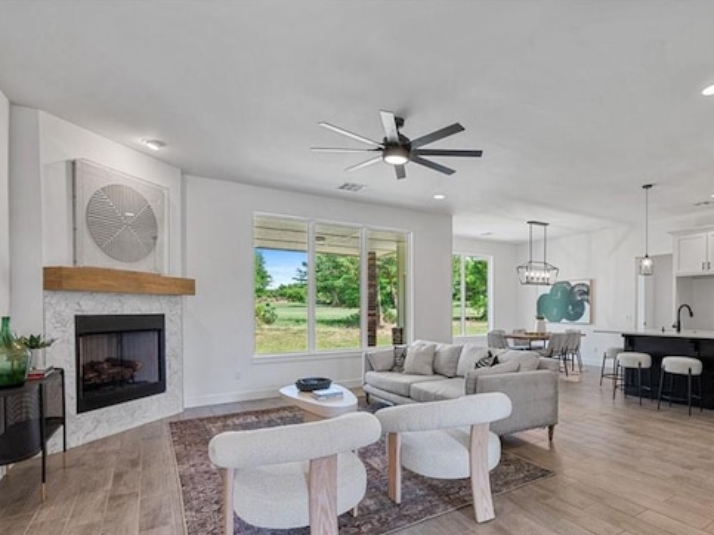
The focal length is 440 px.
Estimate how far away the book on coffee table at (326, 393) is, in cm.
374.4
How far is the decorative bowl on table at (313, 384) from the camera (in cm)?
390.8
